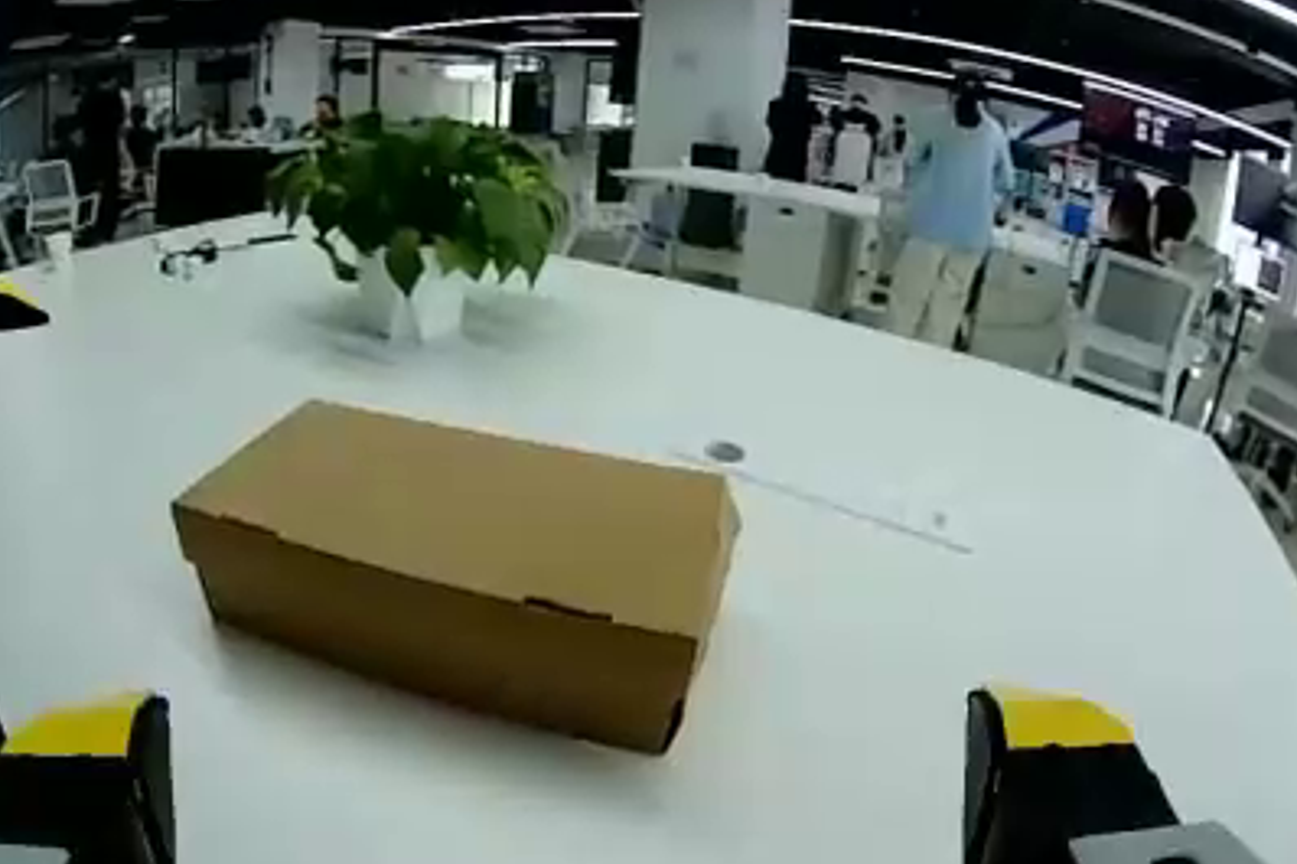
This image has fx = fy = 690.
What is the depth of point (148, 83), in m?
5.22
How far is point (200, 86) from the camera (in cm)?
544.0
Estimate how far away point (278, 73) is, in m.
5.45
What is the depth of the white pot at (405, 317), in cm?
91.6
